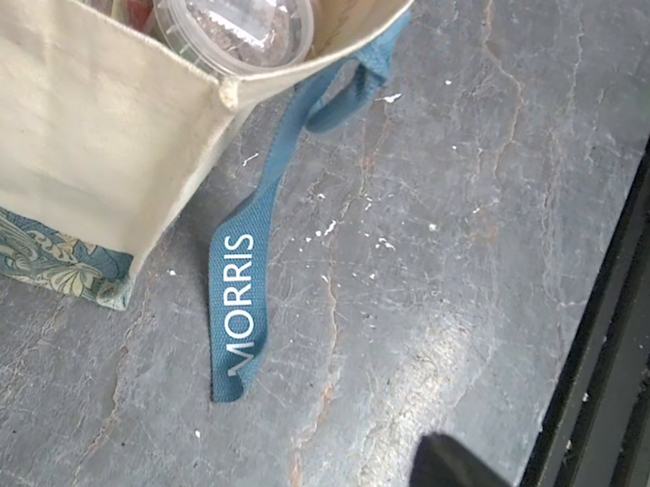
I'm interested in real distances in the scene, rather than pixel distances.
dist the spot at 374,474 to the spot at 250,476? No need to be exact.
77 millimeters

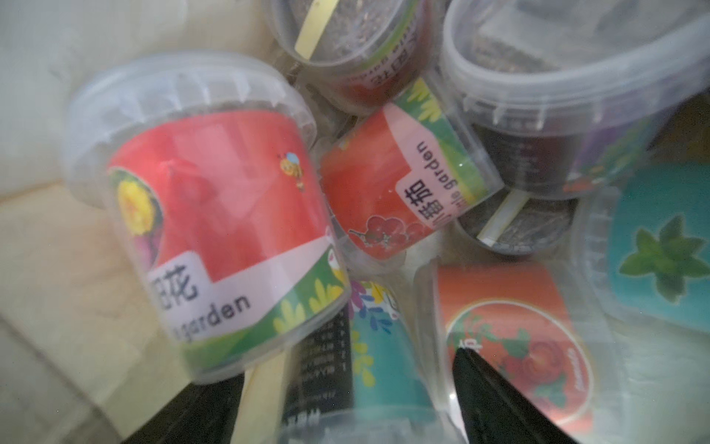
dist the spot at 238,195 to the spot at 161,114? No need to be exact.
28 millimeters

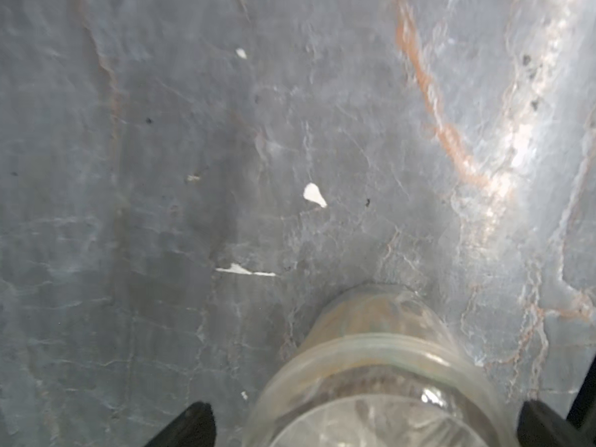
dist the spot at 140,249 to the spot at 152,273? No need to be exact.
11 millimeters

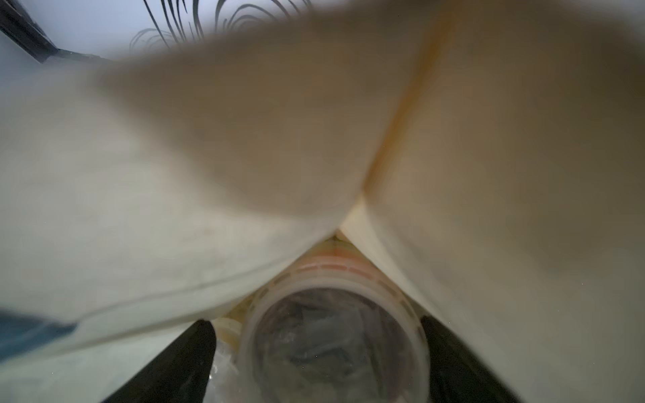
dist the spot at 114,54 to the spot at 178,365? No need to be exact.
525 millimeters

